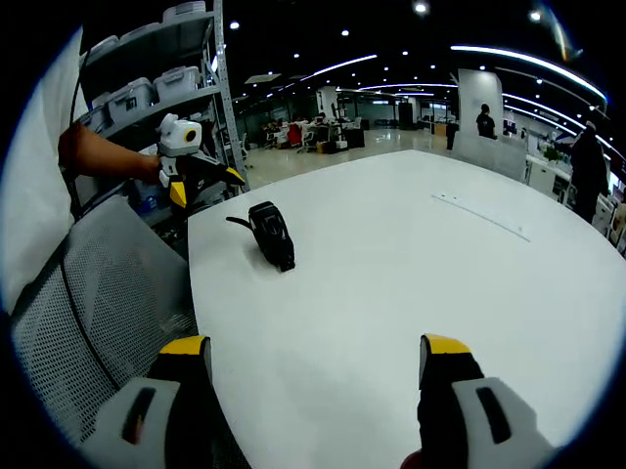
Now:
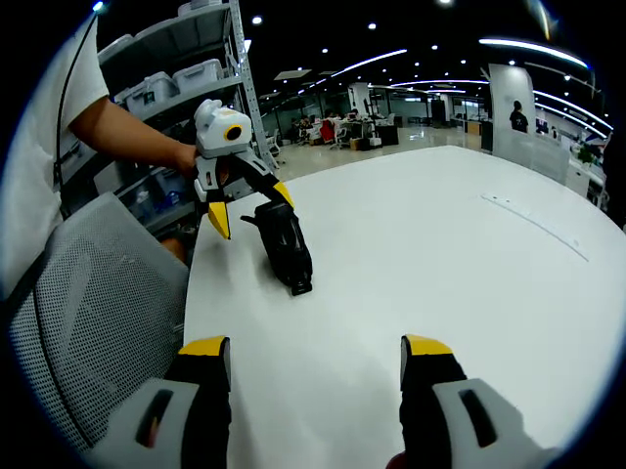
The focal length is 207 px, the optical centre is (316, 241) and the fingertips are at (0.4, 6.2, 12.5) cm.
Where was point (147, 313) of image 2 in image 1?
[155, 301]
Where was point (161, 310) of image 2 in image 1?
[168, 298]
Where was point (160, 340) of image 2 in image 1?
[172, 321]
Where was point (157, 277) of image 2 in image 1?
[162, 271]
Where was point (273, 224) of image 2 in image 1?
[264, 220]
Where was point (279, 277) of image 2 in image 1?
[268, 259]
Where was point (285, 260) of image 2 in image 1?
[273, 246]
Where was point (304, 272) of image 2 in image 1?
[288, 255]
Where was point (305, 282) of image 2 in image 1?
[291, 261]
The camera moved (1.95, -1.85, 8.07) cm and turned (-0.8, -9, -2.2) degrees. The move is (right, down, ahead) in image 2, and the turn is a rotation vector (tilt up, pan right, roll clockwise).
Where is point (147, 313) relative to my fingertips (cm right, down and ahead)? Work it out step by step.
Same point in image 1: (155, 301)
Lens distortion: too large to triangulate
Depth by eye ≈ 18.0 cm
Right of the camera ≈ -21.0 cm
Down from the camera ≈ 8.9 cm
Offset = (right, down, depth) - fingertips = (-21.0, 8.9, 18.0) - (0.4, 6.2, 12.5) = (-21.4, 2.7, 5.5) cm
Between the fingers? no
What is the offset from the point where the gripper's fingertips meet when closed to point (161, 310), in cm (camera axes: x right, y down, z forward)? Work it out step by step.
Same point in image 1: (168, 298)
Lens distortion: too large to triangulate
Depth by eye ≈ 20.7 cm
Right of the camera ≈ -20.6 cm
Down from the camera ≈ 9.2 cm
Offset = (right, down, depth) - fingertips = (-20.6, 9.2, 20.7) - (0.4, 6.2, 12.5) = (-21.0, 3.0, 8.2) cm
Between the fingers? no
